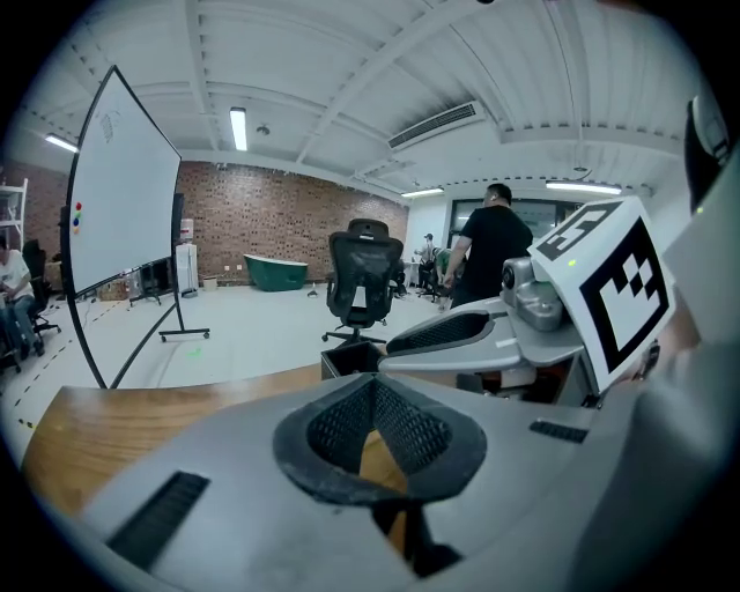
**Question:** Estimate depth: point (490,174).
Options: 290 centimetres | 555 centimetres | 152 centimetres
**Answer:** 290 centimetres

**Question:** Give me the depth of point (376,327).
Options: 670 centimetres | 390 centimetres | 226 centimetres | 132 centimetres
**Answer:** 226 centimetres

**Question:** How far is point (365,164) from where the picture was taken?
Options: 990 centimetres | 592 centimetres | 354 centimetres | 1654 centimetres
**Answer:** 354 centimetres

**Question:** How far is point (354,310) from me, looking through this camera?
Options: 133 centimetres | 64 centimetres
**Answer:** 133 centimetres

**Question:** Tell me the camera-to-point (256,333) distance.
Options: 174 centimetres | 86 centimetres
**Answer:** 174 centimetres

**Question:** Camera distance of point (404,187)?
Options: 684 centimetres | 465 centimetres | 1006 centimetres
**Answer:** 465 centimetres

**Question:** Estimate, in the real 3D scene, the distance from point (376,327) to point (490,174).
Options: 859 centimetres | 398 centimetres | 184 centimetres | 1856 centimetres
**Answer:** 398 centimetres

